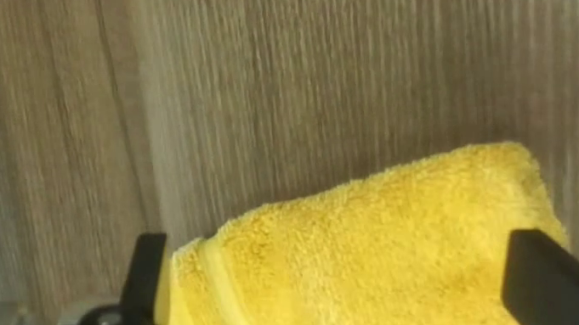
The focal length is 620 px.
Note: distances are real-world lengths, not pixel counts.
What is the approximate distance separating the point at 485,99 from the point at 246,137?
9.9 cm

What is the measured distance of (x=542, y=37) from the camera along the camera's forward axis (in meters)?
0.24

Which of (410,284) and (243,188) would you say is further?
(243,188)

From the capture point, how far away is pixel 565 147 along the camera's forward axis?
0.773 feet

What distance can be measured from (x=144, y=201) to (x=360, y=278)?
116mm

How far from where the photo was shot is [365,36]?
25.2 centimetres

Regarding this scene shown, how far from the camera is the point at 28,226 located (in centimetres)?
32.4

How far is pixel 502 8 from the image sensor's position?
0.778 feet

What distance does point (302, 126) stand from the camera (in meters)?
0.27

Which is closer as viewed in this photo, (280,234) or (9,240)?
(280,234)

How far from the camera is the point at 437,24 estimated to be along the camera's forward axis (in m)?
0.24

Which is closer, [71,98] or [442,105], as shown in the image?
[442,105]

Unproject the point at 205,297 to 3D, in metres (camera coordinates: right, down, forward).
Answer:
(-0.035, 0.056, 0.254)

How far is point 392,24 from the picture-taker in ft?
0.81

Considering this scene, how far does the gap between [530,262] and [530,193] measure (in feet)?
0.26

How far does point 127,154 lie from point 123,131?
1.2 cm

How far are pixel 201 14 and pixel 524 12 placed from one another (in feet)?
0.42

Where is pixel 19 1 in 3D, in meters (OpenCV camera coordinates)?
(-0.136, -0.081, 0.306)

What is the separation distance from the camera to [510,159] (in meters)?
0.22

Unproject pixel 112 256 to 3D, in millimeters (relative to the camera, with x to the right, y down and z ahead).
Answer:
(-90, 48, 308)

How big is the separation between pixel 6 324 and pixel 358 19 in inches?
7.31
